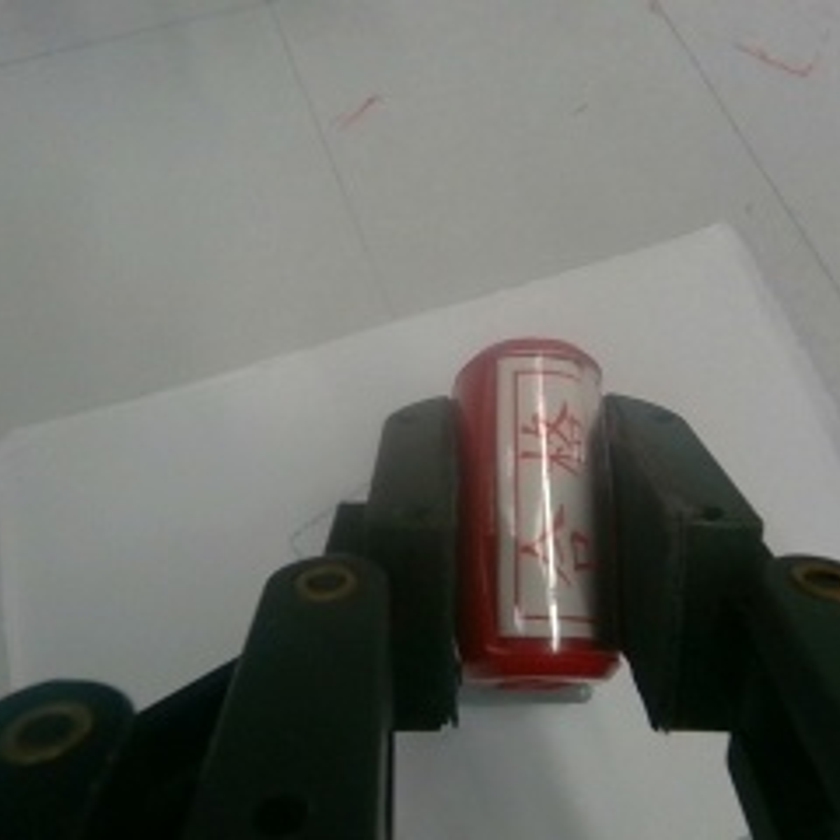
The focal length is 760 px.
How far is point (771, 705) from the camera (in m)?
0.068
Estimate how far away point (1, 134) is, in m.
0.167
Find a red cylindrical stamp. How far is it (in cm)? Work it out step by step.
Position in the image: (530, 551)
Opposite edges: (532, 340), (537, 687)
Size in the image = √((537 - 532)² + (687 - 340)²) = 347 px
Actual size ≈ 4.3 cm
Distance = focal length × actual size / size in the image = 760 × 4.3 / 347 = 9.4 cm
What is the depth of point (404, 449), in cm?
9.3
